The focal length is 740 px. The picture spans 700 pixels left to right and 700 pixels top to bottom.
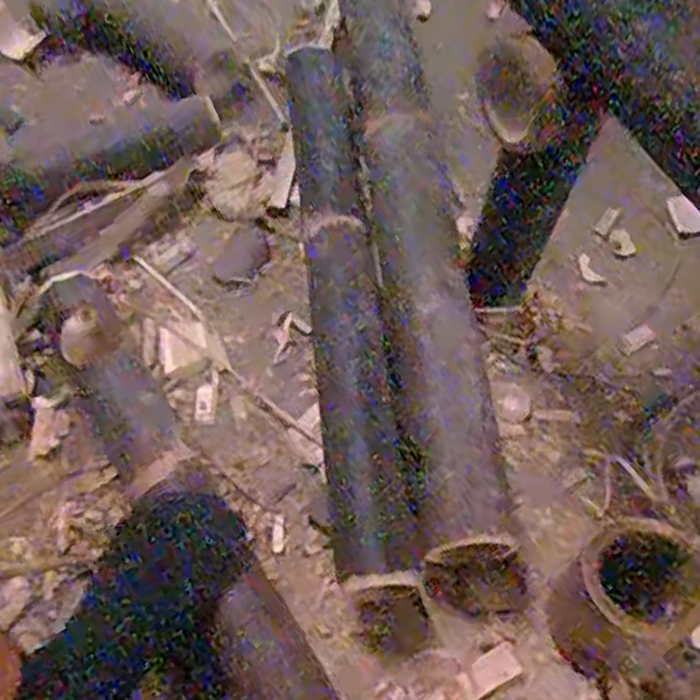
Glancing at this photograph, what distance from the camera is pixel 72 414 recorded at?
0.669 metres

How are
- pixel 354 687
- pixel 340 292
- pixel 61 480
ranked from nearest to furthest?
pixel 354 687
pixel 61 480
pixel 340 292

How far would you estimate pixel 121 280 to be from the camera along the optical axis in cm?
72.6

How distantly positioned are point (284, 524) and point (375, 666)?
132mm

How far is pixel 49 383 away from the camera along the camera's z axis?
0.669 m

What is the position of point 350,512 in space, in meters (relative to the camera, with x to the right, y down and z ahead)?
(0.000, 0.136, 0.620)

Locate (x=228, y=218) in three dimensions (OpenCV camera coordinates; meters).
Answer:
(-0.129, -0.139, 0.788)

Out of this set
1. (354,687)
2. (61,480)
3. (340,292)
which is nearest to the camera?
(354,687)

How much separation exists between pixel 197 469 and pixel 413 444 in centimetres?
19.0

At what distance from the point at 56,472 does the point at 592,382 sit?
0.497 m

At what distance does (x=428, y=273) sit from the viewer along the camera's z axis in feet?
2.190

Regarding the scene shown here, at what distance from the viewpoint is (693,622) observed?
599 mm

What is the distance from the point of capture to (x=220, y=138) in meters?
0.820

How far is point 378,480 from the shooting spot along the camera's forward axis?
62.6 centimetres

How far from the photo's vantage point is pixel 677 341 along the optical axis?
72.7cm

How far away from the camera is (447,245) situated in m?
0.676

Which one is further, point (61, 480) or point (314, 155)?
point (314, 155)

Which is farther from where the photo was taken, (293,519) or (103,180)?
(103,180)

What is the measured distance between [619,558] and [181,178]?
22.10 inches

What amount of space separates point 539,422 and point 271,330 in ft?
0.871

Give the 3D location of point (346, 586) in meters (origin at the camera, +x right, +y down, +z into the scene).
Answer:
(-0.003, 0.192, 0.604)

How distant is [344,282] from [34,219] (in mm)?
311
